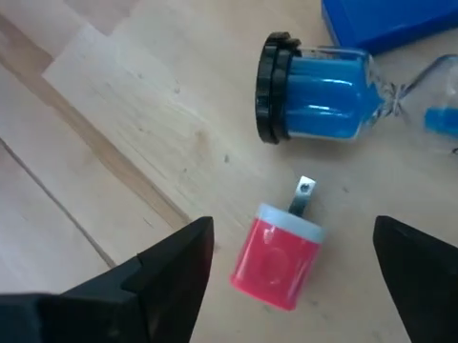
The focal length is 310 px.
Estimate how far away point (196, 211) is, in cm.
15.5
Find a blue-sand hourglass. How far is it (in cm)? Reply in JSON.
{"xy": [399, 90], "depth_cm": 13.9}
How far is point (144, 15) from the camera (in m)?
0.183
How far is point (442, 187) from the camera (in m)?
0.137
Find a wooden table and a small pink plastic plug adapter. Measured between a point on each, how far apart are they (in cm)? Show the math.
Wooden table: pixel (103, 124), depth ≈ 17.4 cm
Small pink plastic plug adapter: pixel (278, 257), depth ≈ 11.5 cm
Offset across the image ≈ 11.4 cm
Depth offset = 17.4 - 11.5 = 5.9 cm
Straight-line distance = √(offset across the image² + depth offset²) = √(11.4² + 5.9²) = 12.8 cm
